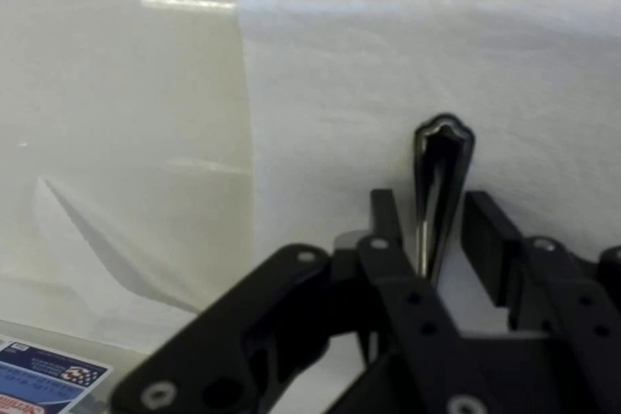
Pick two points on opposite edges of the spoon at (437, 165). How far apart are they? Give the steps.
Real size ≈ 5.0 cm
Edge pixels: (416, 257), (450, 114)
Size in the image = sqrt((450 - 416)^2 + (257 - 114)^2) = 147 px
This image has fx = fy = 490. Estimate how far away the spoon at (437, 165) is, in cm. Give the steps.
Depth = focal length * real size / size in the image = 490 * 5.0 / 147 = 16.7 cm
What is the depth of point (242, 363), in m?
0.088
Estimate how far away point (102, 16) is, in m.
0.177
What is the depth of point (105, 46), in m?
0.182
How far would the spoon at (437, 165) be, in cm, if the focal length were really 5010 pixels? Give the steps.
Depth = focal length * real size / size in the image = 5010 * 5.0 / 147 = 170.4 cm
